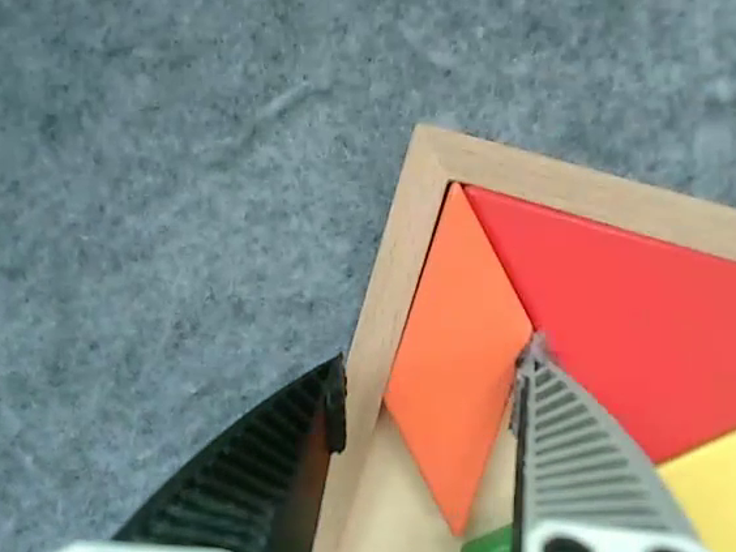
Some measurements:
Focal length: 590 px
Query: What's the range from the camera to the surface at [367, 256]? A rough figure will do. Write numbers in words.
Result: Thirteen centimetres
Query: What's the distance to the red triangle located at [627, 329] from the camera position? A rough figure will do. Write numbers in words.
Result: Twelve centimetres
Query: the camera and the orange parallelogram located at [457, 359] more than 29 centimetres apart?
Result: Nope
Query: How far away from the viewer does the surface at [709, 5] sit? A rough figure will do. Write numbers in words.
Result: Twelve centimetres
